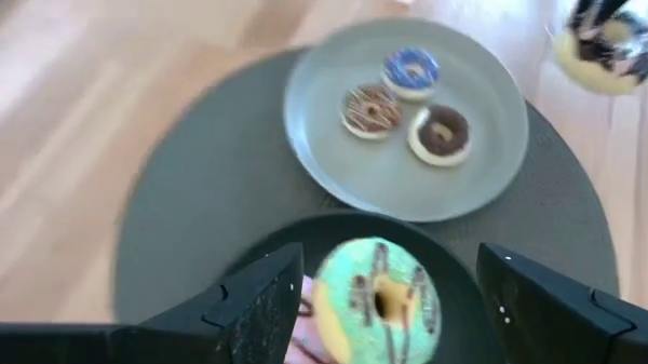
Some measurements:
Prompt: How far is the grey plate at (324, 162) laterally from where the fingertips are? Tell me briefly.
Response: Should be 3.0 cm left.

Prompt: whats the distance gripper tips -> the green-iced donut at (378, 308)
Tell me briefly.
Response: Approximately 9.5 cm.

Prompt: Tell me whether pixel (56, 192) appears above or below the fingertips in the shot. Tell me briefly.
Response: In the shot, pixel (56, 192) is above the fingertips.

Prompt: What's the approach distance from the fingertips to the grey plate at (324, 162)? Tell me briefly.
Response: It's 17.8 cm.

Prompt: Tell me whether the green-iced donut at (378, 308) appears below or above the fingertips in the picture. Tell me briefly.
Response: The green-iced donut at (378, 308) appears below the fingertips in the picture.

